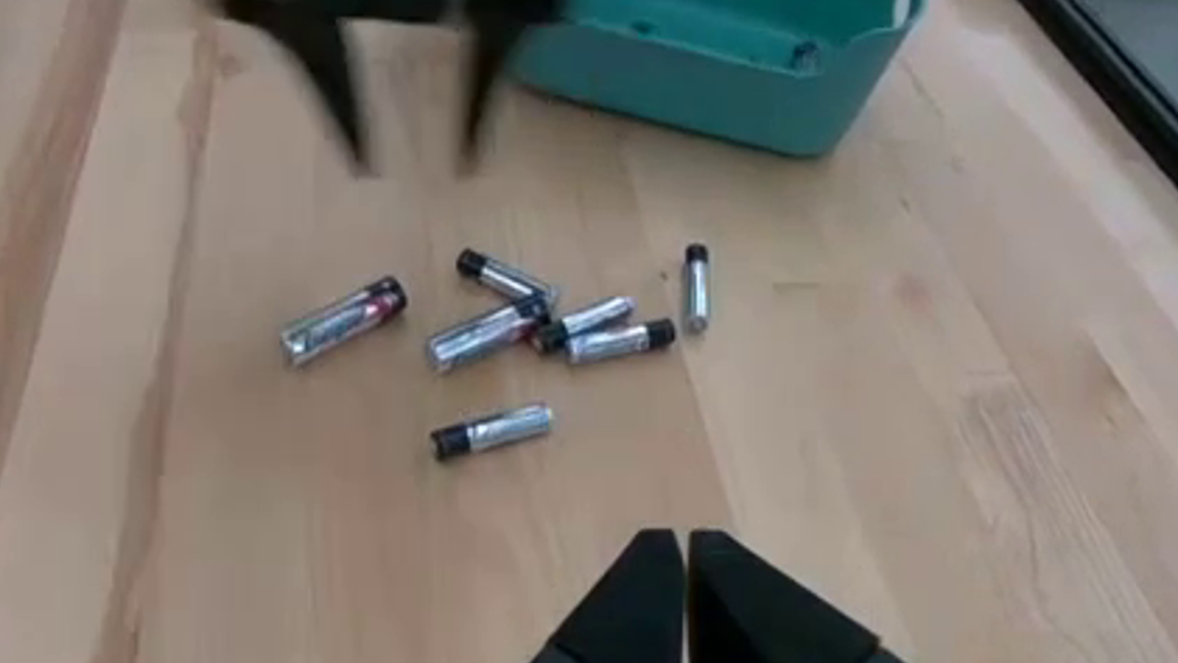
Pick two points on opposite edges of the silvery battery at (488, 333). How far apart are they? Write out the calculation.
Physical size ≈ 4.9 cm
Edges: (429, 358), (547, 309)
Size in pixels = √((547 - 429)² + (358 - 309)²) = 128 px
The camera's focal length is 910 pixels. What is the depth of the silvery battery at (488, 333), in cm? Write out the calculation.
Distance from the camera = focal length · physical size / size in pixels = 910 · 4.9 / 128 = 34.8 cm
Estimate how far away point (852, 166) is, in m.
0.453
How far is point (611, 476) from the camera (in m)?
0.316
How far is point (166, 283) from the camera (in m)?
0.343
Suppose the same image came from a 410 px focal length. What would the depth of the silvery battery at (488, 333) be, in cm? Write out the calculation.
Distance from the camera = focal length · physical size / size in pixels = 410 · 4.9 / 128 = 15.7 cm
